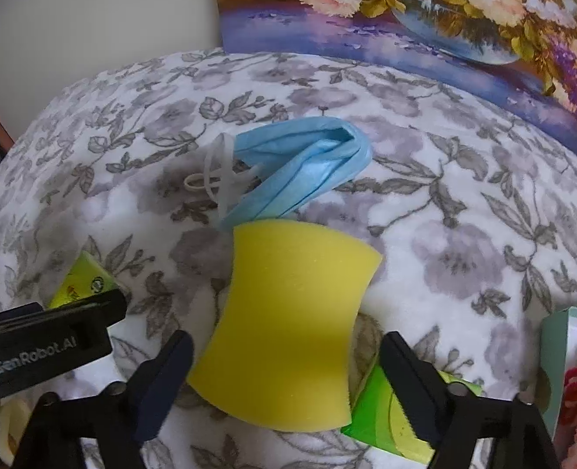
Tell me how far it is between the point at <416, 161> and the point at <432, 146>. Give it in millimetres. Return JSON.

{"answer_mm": 22}

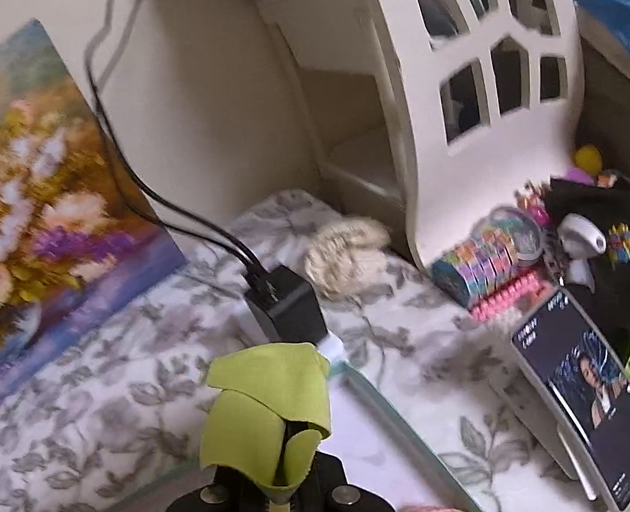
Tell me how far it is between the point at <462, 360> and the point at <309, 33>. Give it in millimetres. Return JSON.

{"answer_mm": 389}

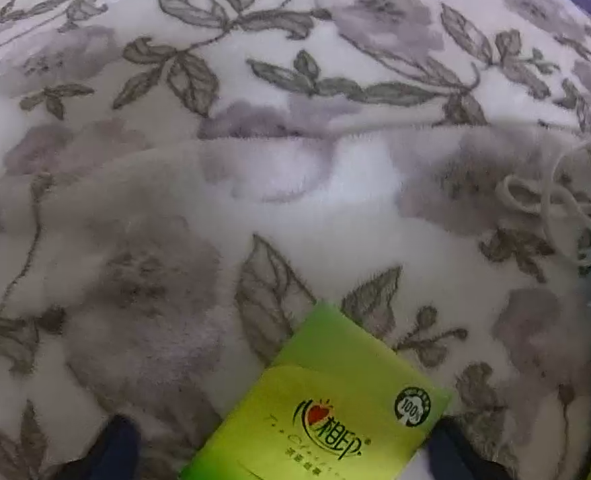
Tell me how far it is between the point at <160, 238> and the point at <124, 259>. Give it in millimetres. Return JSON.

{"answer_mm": 14}

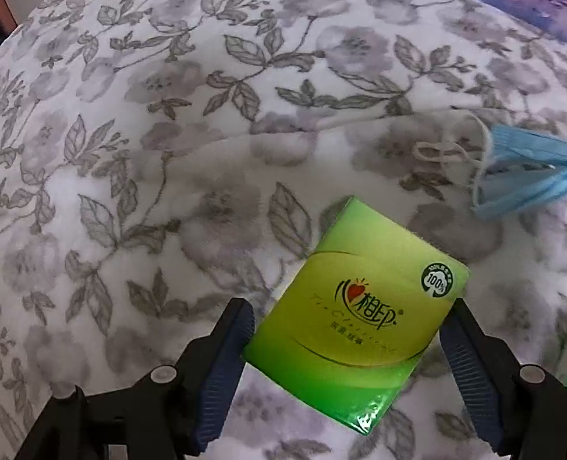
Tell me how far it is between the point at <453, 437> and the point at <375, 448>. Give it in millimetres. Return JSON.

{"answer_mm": 49}

